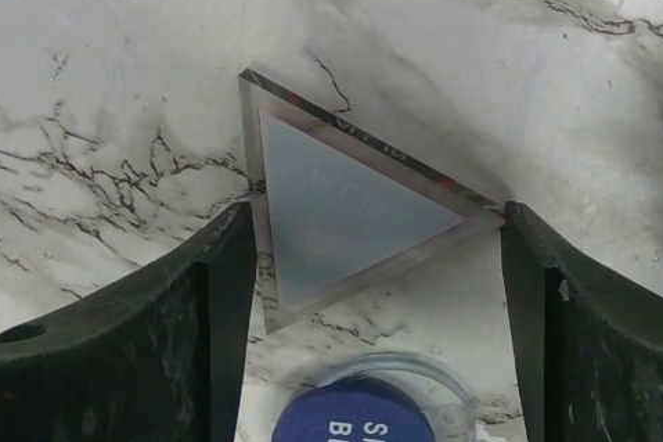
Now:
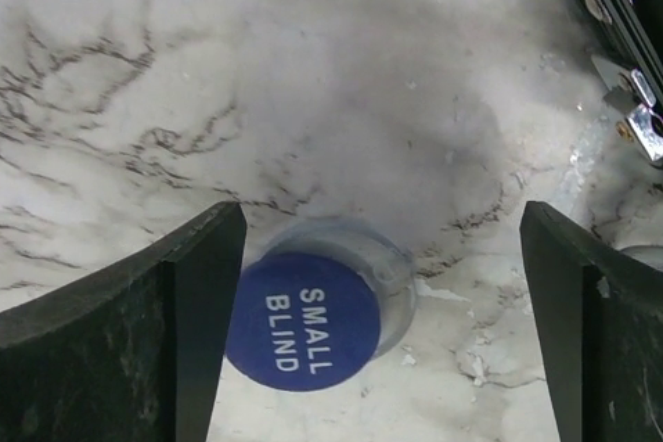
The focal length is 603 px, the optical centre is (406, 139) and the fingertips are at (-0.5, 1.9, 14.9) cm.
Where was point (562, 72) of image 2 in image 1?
out of view
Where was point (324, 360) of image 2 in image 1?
out of view
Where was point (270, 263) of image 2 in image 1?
[339, 392]
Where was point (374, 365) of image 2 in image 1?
out of view
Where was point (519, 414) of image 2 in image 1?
out of view
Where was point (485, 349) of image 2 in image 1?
out of view
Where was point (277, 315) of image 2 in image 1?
[336, 439]
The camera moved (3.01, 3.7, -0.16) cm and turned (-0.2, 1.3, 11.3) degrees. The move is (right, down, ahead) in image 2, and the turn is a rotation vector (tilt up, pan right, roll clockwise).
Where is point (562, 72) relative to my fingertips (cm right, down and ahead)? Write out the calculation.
In image 1: out of view, so can't triangulate
Estimated depth ≈ 15.9 cm
Right of the camera = (x − centre x) × depth ÷ focal length = (562 − 406) × 15.9 ÷ 603 = 4.1 cm
Down from the camera = (y − centre y) × depth ÷ focal length = (72 − 139) × 15.9 ÷ 603 = -1.8 cm
Offset = (right, down, depth) − fingertips = (4.1, -1.8, 15.9) − (-0.5, 1.9, 14.9) = (4.6, -3.7, 1.0) cm
Is that point where the fingertips would close? no
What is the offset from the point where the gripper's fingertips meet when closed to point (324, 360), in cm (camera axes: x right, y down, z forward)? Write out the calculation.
In image 1: out of view, so can't triangulate
Estimated depth ≈ 17.8 cm
Right of the camera = (x − centre x) × depth ÷ focal length = (324 − 406) × 17.8 ÷ 603 = -2.4 cm
Down from the camera = (y − centre y) × depth ÷ focal length = (360 − 139) × 17.8 ÷ 603 = 6.5 cm
Offset = (right, down, depth) − fingertips = (-2.4, 6.5, 17.8) − (-0.5, 1.9, 14.9) = (-1.9, 4.6, 2.9) cm
Is that point where the fingertips would close? no
